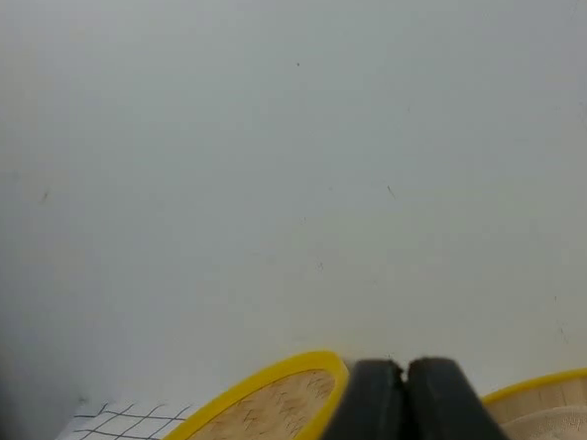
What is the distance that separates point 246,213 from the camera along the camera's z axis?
34.97 inches

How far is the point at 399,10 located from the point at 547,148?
0.16 m

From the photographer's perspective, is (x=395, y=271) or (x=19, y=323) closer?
(x=395, y=271)

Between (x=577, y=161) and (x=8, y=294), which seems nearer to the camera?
(x=577, y=161)

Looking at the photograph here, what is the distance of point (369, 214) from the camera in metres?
0.80

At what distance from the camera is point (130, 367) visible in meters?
1.10

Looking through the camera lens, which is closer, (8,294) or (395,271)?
(395,271)

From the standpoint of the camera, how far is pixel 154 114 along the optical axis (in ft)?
2.97

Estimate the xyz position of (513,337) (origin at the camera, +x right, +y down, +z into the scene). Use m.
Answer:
(0.188, 0.101, 0.762)

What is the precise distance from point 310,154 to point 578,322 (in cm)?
27.5

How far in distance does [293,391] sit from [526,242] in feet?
0.96

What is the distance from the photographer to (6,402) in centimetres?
128.5

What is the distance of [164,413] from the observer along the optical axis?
1061 mm

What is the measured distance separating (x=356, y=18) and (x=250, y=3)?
0.352ft

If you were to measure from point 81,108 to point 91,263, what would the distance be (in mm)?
193

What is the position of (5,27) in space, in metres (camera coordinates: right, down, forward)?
(-0.303, -0.205, 0.982)

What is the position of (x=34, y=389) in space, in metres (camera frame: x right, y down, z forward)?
(-0.341, 0.225, 1.240)

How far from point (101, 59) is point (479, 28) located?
416 millimetres

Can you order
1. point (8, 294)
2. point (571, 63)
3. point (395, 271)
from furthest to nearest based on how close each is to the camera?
point (8, 294) > point (395, 271) > point (571, 63)

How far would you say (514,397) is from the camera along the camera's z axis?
0.71 metres

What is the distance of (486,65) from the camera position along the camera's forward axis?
0.68 metres

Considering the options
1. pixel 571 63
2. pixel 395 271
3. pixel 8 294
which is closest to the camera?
pixel 571 63

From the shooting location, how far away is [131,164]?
95.5 cm
